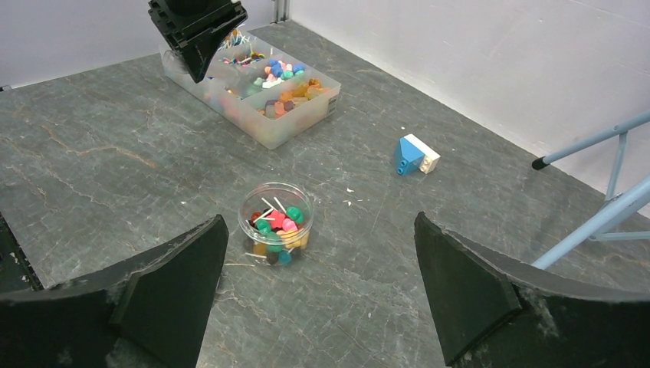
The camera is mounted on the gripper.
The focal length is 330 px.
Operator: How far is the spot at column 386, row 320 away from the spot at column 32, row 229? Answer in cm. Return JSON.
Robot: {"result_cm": 40.9}
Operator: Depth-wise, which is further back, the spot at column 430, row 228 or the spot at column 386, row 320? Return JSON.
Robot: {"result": "spot at column 386, row 320"}
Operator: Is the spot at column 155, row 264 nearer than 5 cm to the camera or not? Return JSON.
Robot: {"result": false}
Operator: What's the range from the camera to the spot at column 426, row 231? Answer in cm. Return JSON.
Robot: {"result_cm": 13.2}
